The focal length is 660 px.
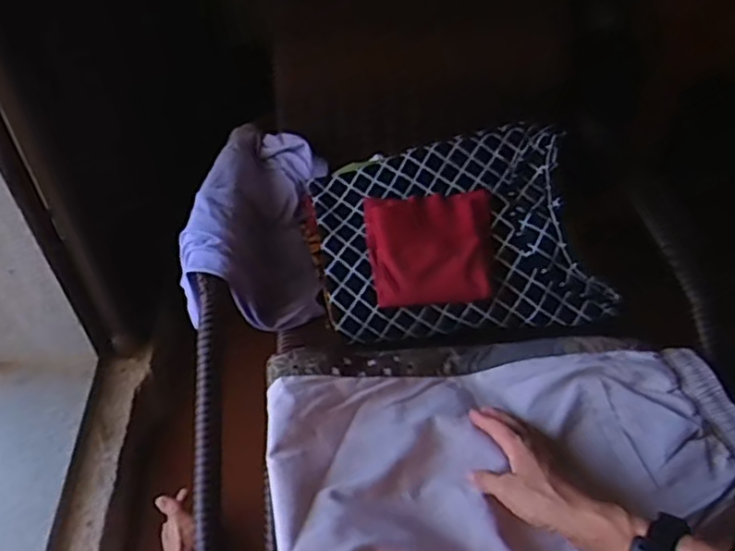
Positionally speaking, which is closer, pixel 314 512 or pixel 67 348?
pixel 314 512

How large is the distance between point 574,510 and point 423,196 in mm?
430

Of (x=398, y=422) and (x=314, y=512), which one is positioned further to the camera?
(x=398, y=422)

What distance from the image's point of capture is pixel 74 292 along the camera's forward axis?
1013mm

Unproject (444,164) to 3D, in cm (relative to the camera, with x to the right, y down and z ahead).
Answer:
(9.7, -14.0, 82.9)

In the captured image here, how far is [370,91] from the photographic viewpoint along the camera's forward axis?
1.121m

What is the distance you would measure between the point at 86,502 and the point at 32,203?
1.432ft

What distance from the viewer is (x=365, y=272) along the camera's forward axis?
77.9cm

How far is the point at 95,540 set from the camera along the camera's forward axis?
0.934 metres

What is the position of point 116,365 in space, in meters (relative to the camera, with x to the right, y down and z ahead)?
(-0.424, 0.152, 1.115)

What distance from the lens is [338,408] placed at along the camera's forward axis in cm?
66.0

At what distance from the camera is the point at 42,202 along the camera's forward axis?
0.920m

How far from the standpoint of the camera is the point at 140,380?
110.9 centimetres

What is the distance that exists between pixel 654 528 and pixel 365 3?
0.894m

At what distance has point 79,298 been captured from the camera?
1026mm

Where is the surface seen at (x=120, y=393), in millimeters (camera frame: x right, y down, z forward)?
(-406, 194, 1086)

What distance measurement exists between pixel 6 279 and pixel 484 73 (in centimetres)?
77.0

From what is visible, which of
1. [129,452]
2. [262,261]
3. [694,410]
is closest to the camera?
[694,410]

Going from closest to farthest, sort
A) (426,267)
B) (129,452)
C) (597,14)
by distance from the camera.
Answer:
(426,267)
(129,452)
(597,14)

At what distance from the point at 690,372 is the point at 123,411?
839 mm

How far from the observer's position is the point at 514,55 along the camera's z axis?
0.947m

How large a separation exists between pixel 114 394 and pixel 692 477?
86.4cm
